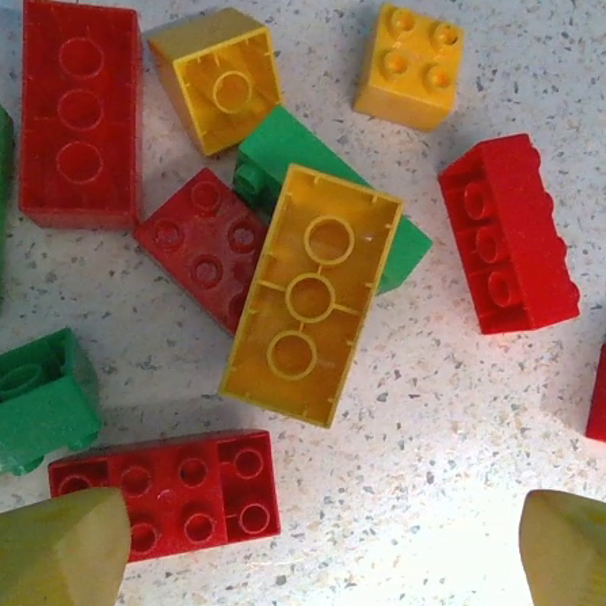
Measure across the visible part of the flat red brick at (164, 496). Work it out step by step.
Real span ≈ 3.3 cm
Edge pixels: (157, 441), (172, 555)
Span in pixels = √((172 − 157)² + (555 − 441)²) = 115 px
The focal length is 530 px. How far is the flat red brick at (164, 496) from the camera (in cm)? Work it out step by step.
Distance = focal length × real span / span in pixels = 530 × 3.3 / 115 = 15.2 cm
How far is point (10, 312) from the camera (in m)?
0.17
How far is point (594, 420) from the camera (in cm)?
20.2
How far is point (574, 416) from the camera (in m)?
0.20
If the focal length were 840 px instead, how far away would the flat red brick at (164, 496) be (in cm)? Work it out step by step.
Distance = focal length × real span / span in pixels = 840 × 3.3 / 115 = 24.1 cm
